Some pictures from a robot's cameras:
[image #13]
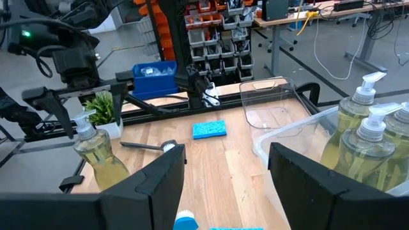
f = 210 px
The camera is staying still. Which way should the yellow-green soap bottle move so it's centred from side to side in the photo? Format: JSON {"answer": "left"}
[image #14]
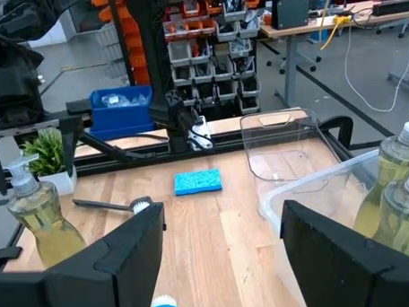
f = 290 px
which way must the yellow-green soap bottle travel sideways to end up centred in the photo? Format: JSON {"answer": "left"}
